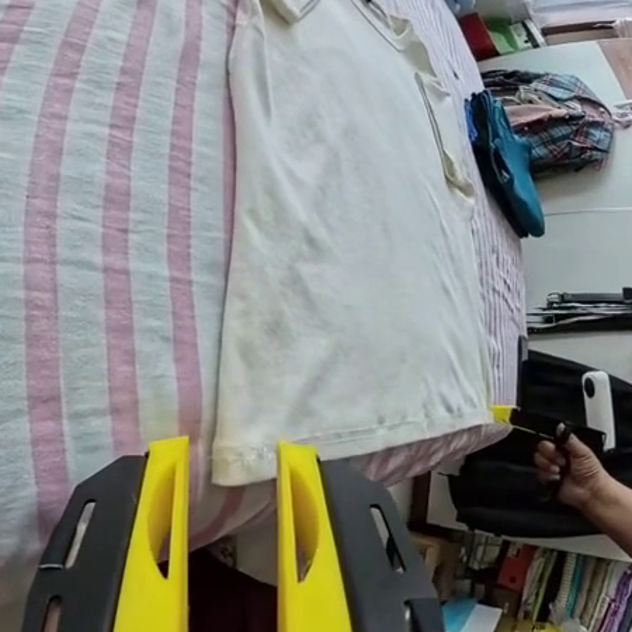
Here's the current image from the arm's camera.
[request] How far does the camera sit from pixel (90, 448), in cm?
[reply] 13.4 centimeters.
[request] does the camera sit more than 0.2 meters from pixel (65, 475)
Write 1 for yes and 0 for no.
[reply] 0
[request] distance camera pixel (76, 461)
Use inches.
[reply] 5.0 inches.
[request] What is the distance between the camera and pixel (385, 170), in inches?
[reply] 15.7 inches.
